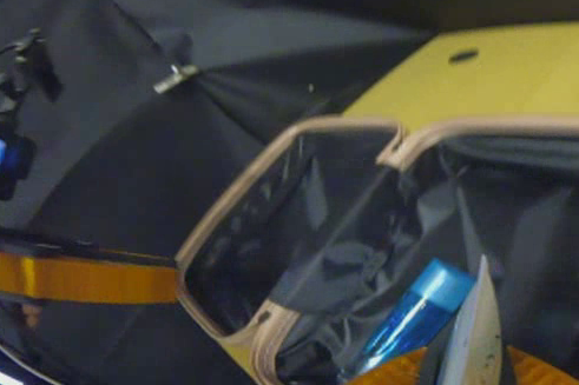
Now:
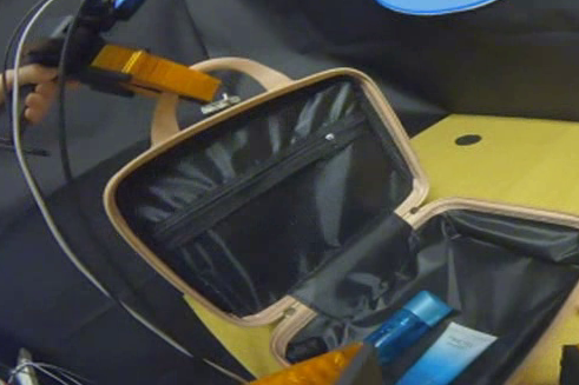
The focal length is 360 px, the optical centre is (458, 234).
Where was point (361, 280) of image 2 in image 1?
[346, 257]
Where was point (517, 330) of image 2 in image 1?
[578, 299]
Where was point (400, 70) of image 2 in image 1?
out of view
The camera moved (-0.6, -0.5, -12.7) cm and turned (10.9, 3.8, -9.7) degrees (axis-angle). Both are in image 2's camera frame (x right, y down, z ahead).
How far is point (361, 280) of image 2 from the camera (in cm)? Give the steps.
In image 1: (346, 257)
Lens distortion: too large to triangulate
Depth by eye: about 40.4 cm
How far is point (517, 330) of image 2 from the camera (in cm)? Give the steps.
In image 1: (578, 299)
Lens distortion: too large to triangulate
Depth by eye: about 34.5 cm
